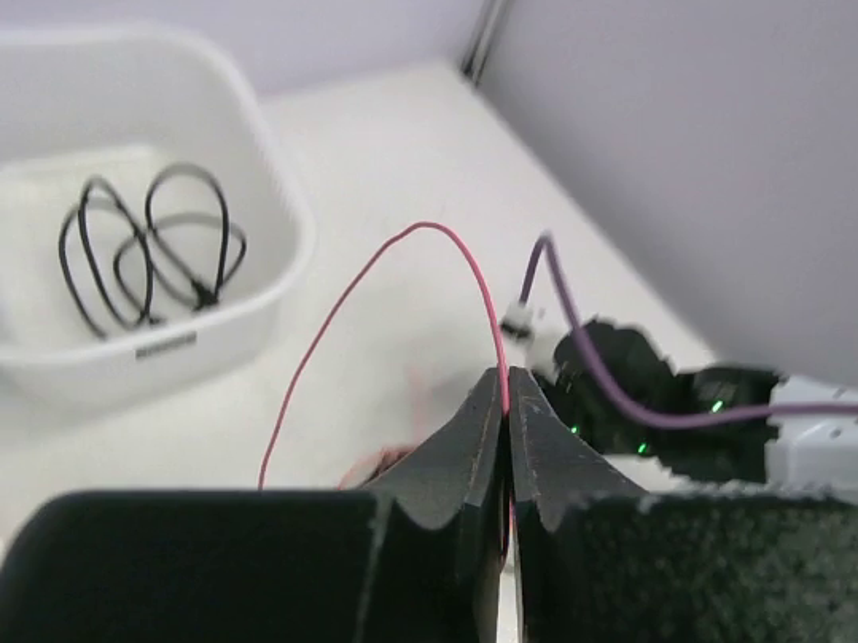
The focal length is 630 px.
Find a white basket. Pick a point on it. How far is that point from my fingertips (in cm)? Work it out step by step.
Where the fingertips would meet: pixel (506, 381), depth ≈ 14.9 cm
White basket: pixel (115, 104), depth ≈ 64.6 cm
Ahead = object depth − fingertip depth = 64.6 − 14.9 = 49.7 cm
Right of the fingertips ≈ -41.5 cm
Down from the fingertips ≈ -23.1 cm
Total distance = √(ahead² + right² + down²) = √(49.7² + (-41.5)² + (-23.1)²) = 68.7 cm
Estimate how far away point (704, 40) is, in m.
0.76
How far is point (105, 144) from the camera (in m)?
0.67
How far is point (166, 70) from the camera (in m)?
0.64
